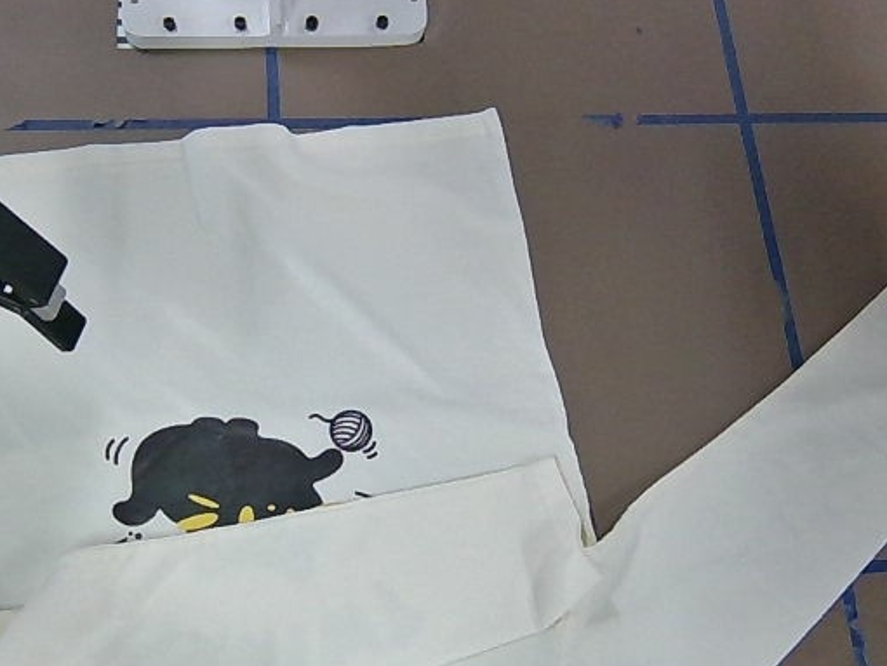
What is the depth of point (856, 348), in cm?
92.9
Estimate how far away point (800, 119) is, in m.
1.030
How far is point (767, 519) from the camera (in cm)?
87.3
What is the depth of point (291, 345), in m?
0.911
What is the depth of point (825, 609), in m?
0.847
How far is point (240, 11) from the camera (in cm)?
102.5
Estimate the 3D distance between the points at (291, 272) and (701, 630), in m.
0.403
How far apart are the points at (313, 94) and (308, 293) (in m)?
0.198
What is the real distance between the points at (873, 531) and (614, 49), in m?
0.474
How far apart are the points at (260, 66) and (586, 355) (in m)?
0.377
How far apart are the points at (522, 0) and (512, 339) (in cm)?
34.8
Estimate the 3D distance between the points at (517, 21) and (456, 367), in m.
0.357
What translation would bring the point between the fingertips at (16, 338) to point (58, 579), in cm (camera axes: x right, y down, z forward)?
-1.1, 15.0, 13.3
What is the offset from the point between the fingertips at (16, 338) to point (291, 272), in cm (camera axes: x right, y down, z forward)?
13.5, -7.2, 26.9
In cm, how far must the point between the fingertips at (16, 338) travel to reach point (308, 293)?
31.0
